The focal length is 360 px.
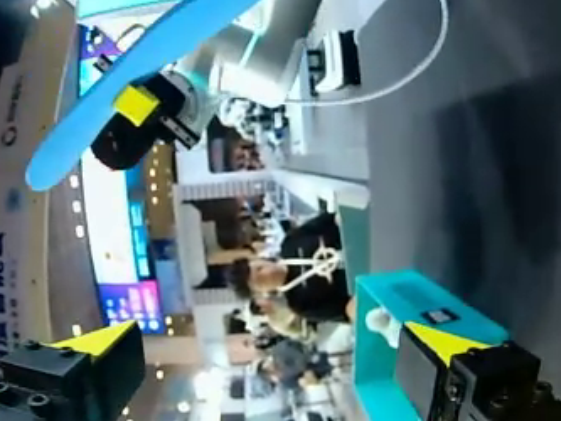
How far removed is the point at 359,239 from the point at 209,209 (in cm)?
512.6

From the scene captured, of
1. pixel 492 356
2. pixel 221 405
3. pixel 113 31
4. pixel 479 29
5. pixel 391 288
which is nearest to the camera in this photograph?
pixel 492 356

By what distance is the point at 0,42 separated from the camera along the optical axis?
3565 mm

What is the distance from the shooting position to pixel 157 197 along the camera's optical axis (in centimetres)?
613.4

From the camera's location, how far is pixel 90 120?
9.15 inches

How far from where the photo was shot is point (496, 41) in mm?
395

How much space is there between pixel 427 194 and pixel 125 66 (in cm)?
63.0

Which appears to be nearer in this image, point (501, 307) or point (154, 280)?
point (501, 307)

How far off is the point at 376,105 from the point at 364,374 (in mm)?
707

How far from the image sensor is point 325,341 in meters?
3.337

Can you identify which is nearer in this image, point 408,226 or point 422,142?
point 422,142

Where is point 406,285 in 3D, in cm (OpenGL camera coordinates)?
(25.5, -15.3, -67.9)

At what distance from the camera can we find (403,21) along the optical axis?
678 mm

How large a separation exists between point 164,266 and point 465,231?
627.0 centimetres

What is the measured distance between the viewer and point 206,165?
20.342ft

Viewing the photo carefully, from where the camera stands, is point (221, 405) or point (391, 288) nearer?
point (391, 288)

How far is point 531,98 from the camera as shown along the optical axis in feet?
1.154

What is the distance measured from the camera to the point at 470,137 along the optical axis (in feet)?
1.671

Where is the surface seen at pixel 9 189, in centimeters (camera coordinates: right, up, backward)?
(-416.2, 27.1, -432.5)

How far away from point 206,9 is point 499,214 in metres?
0.468

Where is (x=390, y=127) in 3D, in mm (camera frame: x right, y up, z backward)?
(276, 207, -850)

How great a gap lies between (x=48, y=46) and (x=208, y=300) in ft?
17.052

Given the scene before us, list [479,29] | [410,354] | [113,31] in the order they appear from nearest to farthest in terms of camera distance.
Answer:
[410,354]
[479,29]
[113,31]
